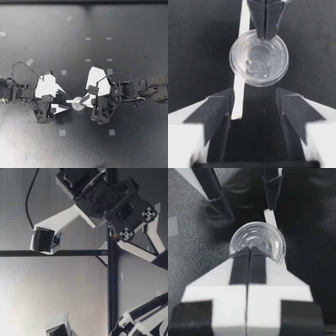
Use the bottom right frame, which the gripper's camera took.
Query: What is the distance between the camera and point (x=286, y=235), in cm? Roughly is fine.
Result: 21 cm
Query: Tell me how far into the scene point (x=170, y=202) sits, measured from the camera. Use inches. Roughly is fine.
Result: 10 in
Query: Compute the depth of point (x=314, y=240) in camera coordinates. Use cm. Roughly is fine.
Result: 20 cm
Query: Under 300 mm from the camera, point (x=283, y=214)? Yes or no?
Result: yes
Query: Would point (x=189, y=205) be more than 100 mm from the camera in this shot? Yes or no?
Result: yes
